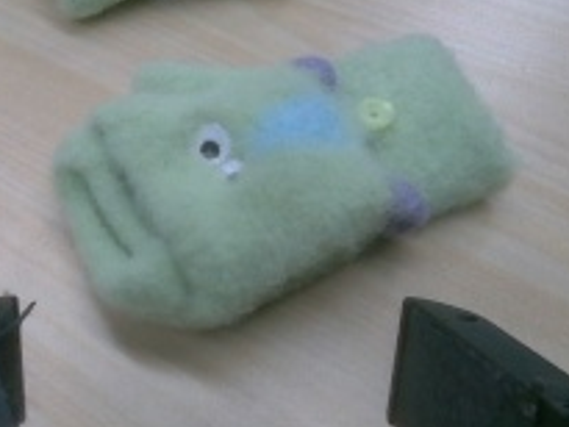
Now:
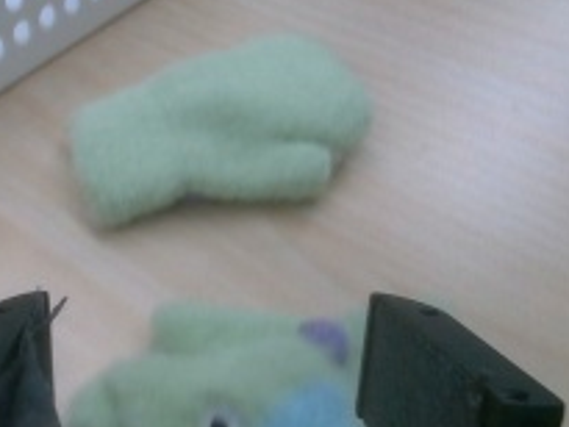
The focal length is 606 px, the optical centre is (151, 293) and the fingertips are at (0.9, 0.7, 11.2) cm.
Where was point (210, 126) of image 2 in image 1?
out of view
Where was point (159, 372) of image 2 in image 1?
[144, 104]
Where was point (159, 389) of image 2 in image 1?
[146, 115]
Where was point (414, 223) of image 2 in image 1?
out of view
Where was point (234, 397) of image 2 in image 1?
[223, 110]
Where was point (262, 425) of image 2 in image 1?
[254, 131]
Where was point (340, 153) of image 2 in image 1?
out of view
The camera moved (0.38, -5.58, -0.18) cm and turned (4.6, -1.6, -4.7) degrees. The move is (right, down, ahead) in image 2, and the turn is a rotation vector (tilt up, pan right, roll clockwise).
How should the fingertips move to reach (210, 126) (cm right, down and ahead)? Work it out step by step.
Same point in image 1: out of view, so can't triangulate
Estimated depth ≈ 22.2 cm
Right of the camera = (x - centre x) × depth / focal length = (210 - 151) × 22.2 / 606 = 2.2 cm
Down from the camera = (y - centre y) × depth / focal length = (126 - 293) × 22.2 / 606 = -6.1 cm
From the fingertips = (right, down, depth) - fingertips = (2.2, -6.1, 22.2) - (0.9, 0.7, 11.2) = (1.3, -6.8, 11.0) cm
If I closed now, would that point be between the fingertips? no
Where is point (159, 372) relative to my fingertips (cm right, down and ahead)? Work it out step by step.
Same point in image 1: (144, 104)
Lens distortion: small
Without the rotation = (144, 104) rotated by (-4.6, 1.6, 4.7) degrees = (174, 157)
Parallax in y = 157 - 372 = -215 px
Pixels from centre = 157 - 293 = -136 px
Depth = (focal length × move down - pixels from centre × move ahead) / parallax = (606 × (-5.58) - (-136) × (-0.18)) / (-215) = (-3381.48 - 24.48) / (-215) = -3405.96 / (-215) = 15.8 cm
Right of the camera = (x - centre x) × depth / focal length = (159 - 151) × 15.8 / 606 = 0.2 cm
Down from the camera = (y - centre y) × depth / focal length = (372 - 293) × 15.8 / 606 = 2.1 cm
From the fingertips = (right, down, depth) - fingertips = (0.2, 2.1, 15.8) - (0.9, 0.7, 11.2) = (-0.7, 1.4, 4.6) cm
If I closed now, would that point be between the fingertips? no
